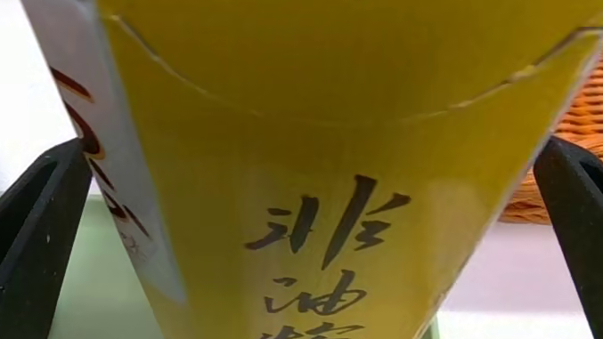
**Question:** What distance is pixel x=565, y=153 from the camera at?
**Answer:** 11.9 centimetres.

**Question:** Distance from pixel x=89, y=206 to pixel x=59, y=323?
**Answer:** 5.9 centimetres.

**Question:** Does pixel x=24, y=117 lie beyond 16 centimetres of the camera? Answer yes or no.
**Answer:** Yes.

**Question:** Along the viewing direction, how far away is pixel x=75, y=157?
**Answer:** 11.4 centimetres.

